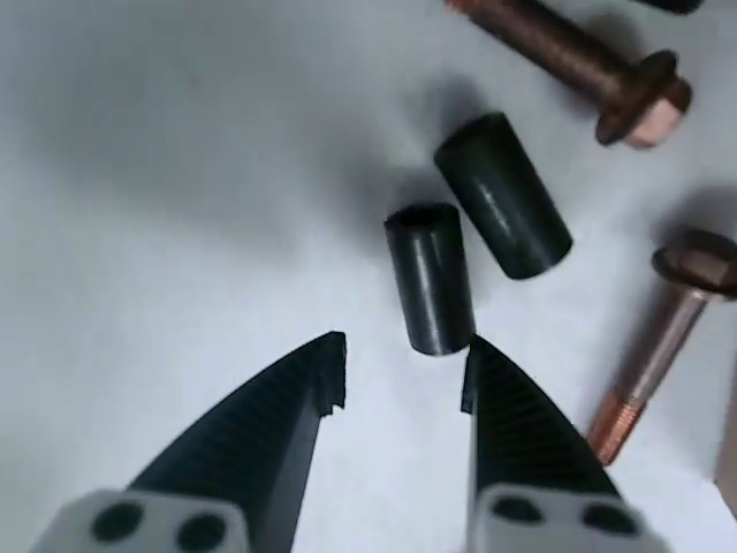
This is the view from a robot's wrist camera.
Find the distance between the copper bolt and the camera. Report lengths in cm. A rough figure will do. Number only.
10

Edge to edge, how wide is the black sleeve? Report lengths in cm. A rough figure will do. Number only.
2

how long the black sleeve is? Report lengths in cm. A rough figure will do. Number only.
4

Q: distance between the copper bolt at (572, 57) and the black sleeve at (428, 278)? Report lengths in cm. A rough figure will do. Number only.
5

